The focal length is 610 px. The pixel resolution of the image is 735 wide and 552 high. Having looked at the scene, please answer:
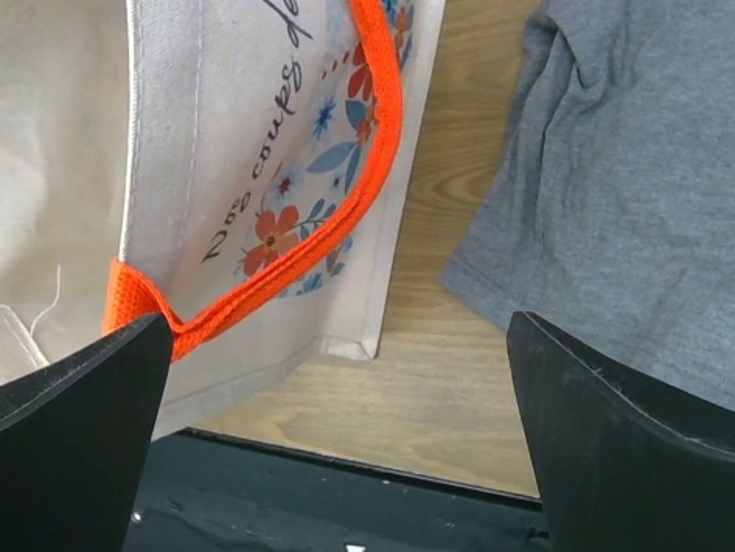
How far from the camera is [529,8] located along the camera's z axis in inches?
14.21

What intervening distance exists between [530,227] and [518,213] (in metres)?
0.011

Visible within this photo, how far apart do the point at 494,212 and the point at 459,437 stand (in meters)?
0.149

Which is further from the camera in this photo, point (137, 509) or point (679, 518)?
point (137, 509)

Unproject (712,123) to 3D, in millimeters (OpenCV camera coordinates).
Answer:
(165, -73, 288)

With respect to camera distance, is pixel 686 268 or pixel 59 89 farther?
pixel 59 89

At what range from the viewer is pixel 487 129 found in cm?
37.6

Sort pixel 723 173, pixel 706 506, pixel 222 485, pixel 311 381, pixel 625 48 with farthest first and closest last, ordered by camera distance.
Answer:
pixel 222 485 → pixel 311 381 → pixel 625 48 → pixel 723 173 → pixel 706 506

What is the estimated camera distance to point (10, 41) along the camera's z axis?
30.7 centimetres

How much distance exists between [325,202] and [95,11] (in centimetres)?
18.2

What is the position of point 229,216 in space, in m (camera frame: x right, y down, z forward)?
(-0.052, -0.022, 0.228)

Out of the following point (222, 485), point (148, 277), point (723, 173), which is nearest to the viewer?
point (148, 277)

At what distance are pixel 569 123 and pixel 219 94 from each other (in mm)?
209

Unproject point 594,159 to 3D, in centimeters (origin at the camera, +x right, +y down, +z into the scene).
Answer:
(11.8, -6.1, 31.6)

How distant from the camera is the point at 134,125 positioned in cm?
17.3

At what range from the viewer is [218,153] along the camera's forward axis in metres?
0.202

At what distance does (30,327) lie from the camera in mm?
244

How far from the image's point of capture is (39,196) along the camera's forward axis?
1.052 ft

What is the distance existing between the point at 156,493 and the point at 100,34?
36.7 centimetres

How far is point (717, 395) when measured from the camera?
10.21 inches

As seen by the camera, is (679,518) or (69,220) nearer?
(679,518)

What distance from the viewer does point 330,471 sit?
443mm

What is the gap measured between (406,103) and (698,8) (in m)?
0.173
